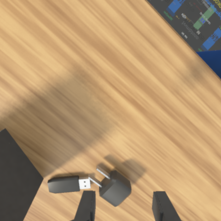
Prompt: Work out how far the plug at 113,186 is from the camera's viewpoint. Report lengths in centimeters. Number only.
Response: 19

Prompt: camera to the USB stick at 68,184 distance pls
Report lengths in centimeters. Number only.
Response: 20

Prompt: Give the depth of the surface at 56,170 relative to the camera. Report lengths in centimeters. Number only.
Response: 21

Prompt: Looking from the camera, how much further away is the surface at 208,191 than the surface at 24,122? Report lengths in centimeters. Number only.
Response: 3

